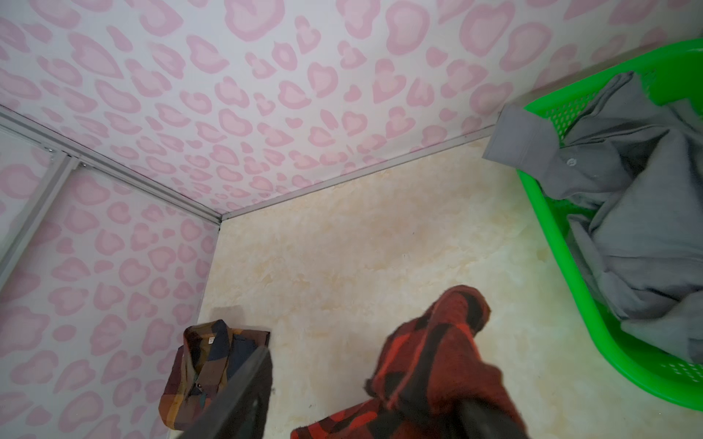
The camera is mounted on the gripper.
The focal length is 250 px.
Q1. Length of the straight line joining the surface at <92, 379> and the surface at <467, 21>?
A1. 103.2 centimeters

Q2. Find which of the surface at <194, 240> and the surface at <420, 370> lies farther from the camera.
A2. The surface at <194, 240>

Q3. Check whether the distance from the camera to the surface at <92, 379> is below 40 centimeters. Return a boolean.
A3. False

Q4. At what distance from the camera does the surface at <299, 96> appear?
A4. 48.4 centimeters

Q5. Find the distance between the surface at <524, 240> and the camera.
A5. 40.7 centimeters

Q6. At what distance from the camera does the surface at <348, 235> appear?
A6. 58.3 centimeters

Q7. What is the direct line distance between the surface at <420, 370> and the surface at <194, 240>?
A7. 95.2 centimeters

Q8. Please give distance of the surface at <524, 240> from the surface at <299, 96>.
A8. 47.4 centimeters

